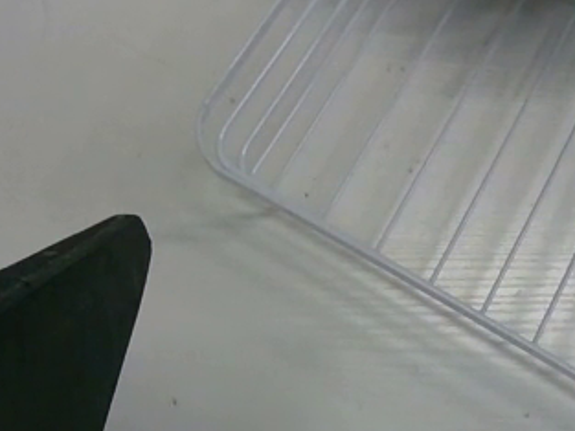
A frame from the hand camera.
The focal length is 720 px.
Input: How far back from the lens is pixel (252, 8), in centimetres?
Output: 38.1 centimetres
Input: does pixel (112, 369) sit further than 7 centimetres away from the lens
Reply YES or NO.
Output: YES
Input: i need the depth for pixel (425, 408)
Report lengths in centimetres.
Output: 34.7 centimetres
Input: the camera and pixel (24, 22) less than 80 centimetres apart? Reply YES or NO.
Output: YES
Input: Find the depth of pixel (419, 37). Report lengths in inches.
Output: 14.9 inches
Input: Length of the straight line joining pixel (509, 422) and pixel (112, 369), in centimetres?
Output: 25.8 centimetres
